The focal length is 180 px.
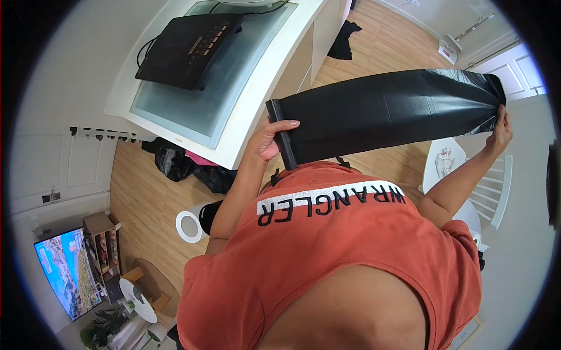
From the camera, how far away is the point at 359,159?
3.940 feet

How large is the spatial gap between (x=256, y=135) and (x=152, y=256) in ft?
6.874

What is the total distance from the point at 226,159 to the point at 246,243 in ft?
0.993

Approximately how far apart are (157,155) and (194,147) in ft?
3.482

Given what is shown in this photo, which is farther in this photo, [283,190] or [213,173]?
[213,173]

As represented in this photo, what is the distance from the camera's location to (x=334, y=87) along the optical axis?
405mm

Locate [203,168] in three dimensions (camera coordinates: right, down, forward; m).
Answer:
(-0.534, -0.109, 1.092)

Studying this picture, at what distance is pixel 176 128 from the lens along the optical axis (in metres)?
0.432

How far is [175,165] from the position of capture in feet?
3.841

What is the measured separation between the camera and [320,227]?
0.548ft

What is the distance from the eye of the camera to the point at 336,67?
1151 millimetres

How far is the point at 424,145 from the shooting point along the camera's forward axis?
3.679 ft

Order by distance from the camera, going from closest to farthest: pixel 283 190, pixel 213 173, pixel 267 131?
pixel 283 190 → pixel 267 131 → pixel 213 173

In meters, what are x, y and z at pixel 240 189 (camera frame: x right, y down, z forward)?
(-0.089, 0.009, 0.354)

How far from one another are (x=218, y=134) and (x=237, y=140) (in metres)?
0.057

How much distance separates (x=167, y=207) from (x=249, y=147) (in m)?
1.521

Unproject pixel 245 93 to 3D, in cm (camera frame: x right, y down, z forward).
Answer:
(-10.3, -23.4, 40.9)

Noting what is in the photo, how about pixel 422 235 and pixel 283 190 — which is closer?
pixel 422 235

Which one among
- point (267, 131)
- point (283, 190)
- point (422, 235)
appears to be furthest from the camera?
point (267, 131)

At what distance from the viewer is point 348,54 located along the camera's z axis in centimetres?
110.8

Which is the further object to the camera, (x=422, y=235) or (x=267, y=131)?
(x=267, y=131)

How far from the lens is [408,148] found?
1.114 metres

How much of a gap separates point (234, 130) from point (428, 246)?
0.444m
